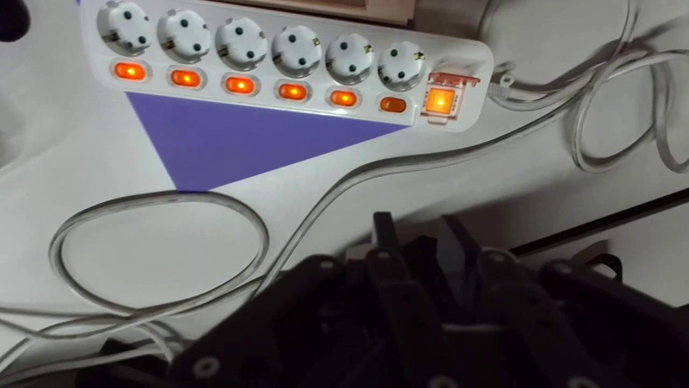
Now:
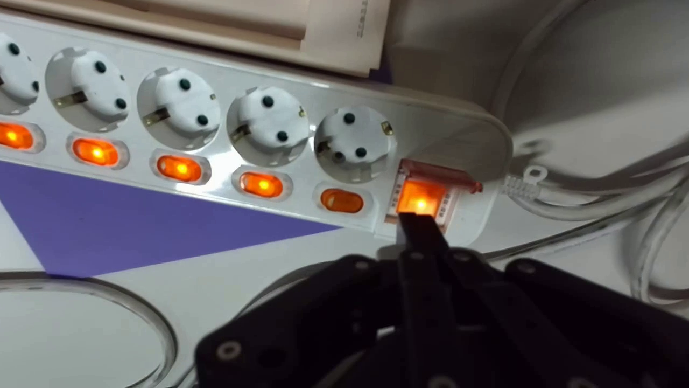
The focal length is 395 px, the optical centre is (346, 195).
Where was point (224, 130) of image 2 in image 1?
[323, 62]
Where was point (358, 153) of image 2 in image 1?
[399, 75]
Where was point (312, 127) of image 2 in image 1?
[375, 57]
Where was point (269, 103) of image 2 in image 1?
[344, 47]
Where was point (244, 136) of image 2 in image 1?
[330, 69]
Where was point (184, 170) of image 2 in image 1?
[295, 92]
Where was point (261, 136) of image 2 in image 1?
[339, 69]
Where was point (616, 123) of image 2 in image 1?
[553, 46]
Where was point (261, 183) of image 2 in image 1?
[344, 97]
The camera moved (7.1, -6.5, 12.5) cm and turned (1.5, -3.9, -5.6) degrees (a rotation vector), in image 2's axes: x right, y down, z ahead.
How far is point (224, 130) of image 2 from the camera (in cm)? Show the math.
Same point in image 1: (323, 62)
Lens distortion: small
With the camera's turn undone = (323, 62) rotated by (-1.5, 3.9, 5.6) degrees = (362, 73)
Parallax in x = 362 − 224 = 138 px
Pixels from centre = 362 − 346 = 16 px
Depth = (focal length × move right − pixels from centre × move ahead) ÷ parallax = (395 × 7.1 − 16 × 12.5) ÷ 138 = (2804.5 − 200) ÷ 138 = 2604.5 ÷ 138 = 18.9 cm
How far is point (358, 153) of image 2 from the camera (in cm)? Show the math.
Same point in image 1: (399, 75)
Lens distortion: small
With the camera's turn undone = (399, 75) rotated by (-1.5, 3.9, 5.6) degrees = (437, 92)
Parallax in x = 437 − 358 = 79 px
Pixels from centre = 437 − 346 = 91 px
Depth = (focal length × move right − pixels from centre × move ahead) ÷ parallax = (395 × 7.1 − 91 × 12.5) ÷ 79 = (2804.5 − 1137.5) ÷ 79 = 1667 ÷ 79 = 21.1 cm
